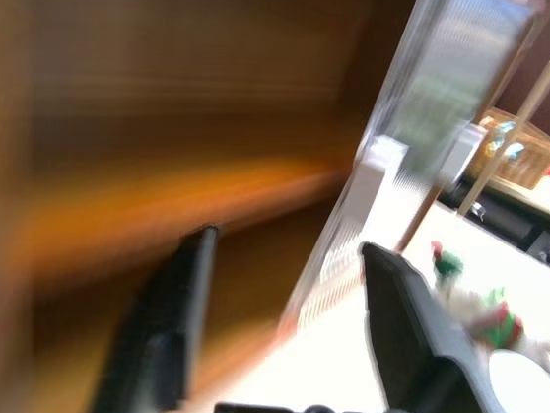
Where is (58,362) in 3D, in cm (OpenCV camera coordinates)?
(-8.0, 5.8, 13.8)

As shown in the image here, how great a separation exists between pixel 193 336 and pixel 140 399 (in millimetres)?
18

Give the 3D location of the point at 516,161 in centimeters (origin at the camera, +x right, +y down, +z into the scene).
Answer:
(55.4, -10.4, 89.7)

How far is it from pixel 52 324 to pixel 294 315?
0.209 metres

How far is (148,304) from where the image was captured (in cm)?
8.3

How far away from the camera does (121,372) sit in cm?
7.0

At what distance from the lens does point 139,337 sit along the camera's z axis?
7.7 cm

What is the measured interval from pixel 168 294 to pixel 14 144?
79mm

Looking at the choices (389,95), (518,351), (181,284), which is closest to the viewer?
(181,284)

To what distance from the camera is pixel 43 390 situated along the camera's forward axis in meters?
0.136

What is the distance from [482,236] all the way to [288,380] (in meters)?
0.508

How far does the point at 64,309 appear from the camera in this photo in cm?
13.8

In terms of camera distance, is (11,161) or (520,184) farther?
(520,184)

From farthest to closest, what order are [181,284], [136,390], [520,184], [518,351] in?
[520,184], [518,351], [181,284], [136,390]

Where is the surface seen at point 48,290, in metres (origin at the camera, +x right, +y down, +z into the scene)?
(-0.078, 0.029, 0.130)

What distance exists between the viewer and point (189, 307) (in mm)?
85

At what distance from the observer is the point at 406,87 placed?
8.19 inches

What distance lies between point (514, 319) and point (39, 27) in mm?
406

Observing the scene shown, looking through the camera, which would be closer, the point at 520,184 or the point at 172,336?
the point at 172,336

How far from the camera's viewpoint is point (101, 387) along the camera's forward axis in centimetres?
6.7

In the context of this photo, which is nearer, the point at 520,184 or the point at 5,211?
the point at 5,211

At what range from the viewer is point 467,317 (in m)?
0.345

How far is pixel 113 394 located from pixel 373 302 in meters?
0.074
